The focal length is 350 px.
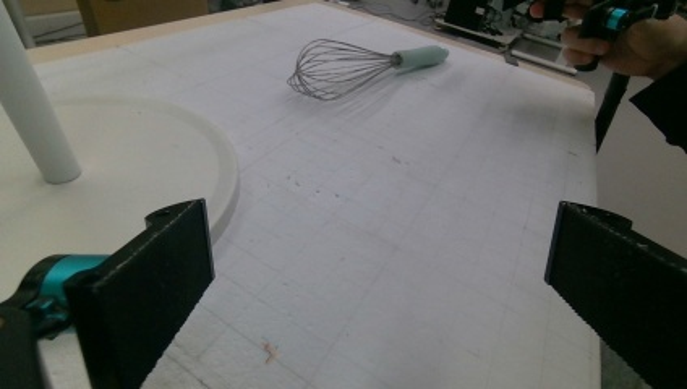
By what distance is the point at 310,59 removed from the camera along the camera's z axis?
452 millimetres

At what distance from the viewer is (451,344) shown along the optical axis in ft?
0.577

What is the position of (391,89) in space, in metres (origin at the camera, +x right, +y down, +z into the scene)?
(0.058, -0.123, 0.416)

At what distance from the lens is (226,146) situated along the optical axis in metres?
0.260

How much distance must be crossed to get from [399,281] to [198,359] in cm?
11.0

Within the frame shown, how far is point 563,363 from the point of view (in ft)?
0.581

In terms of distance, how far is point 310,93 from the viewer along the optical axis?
0.378m

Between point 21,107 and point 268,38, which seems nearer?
point 21,107

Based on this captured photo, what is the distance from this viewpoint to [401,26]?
2.140ft

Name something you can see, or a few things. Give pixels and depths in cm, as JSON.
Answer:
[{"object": "whisk", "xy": [357, 67], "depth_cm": 45.7}]

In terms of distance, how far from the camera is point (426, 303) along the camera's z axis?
192mm

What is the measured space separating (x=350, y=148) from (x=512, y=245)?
0.484 ft

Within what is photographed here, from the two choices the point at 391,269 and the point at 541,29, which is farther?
the point at 541,29

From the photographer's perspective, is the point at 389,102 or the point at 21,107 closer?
the point at 21,107

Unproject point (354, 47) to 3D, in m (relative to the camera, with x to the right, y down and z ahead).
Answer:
(0.018, -0.214, 0.514)

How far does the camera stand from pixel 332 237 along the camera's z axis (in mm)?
220

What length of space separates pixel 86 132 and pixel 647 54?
1.732 ft

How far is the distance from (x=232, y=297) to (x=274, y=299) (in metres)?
0.021
